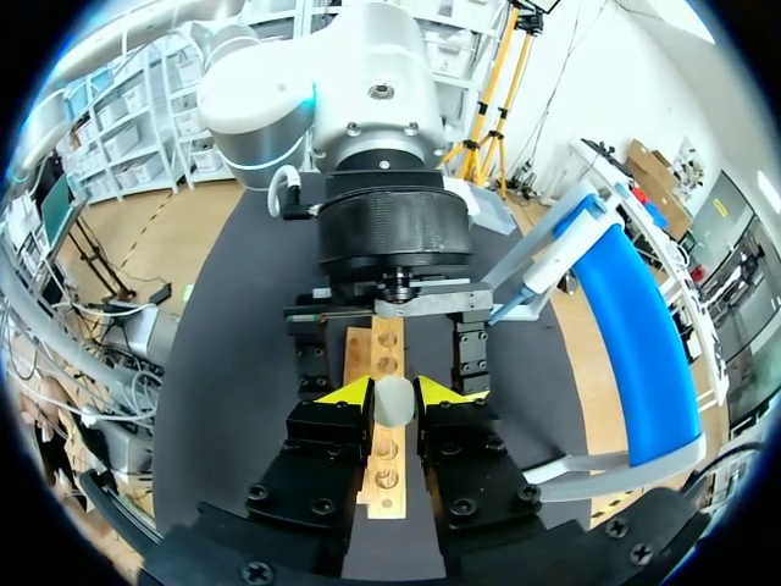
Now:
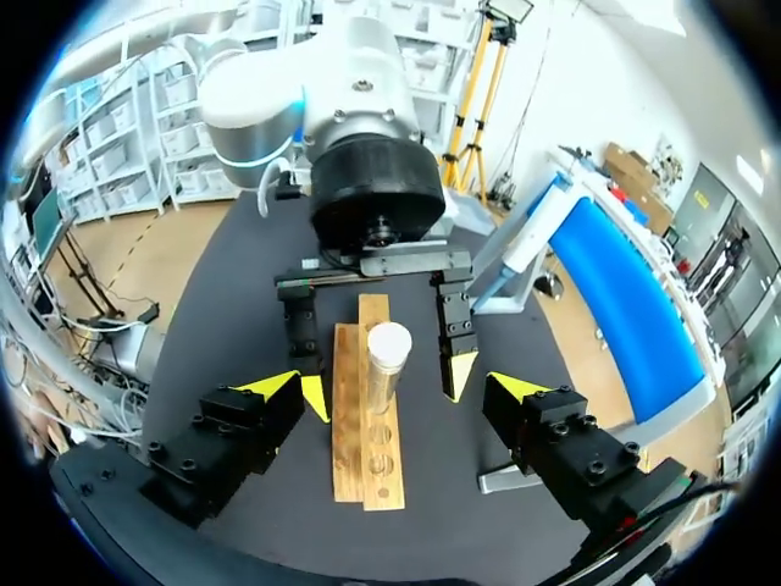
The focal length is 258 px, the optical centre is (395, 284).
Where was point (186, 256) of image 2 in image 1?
[199, 236]
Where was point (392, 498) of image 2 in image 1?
[394, 508]
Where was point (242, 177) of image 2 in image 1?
[250, 178]
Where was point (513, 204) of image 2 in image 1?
[533, 196]
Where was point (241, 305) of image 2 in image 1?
[252, 303]
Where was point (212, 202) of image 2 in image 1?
[228, 180]
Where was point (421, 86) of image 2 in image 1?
[444, 71]
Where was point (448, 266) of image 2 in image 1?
[468, 308]
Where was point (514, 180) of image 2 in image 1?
[535, 169]
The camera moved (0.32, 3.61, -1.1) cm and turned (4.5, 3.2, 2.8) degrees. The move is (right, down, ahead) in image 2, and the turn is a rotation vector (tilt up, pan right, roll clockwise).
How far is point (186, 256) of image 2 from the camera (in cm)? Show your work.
Match in image 1: (199, 236)
Lens distortion: too large to triangulate
Depth by eye ≈ 136.3 cm
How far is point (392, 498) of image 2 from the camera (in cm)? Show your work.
Match in image 1: (394, 508)
Lens distortion: too large to triangulate
Depth by eye ≈ 16.5 cm
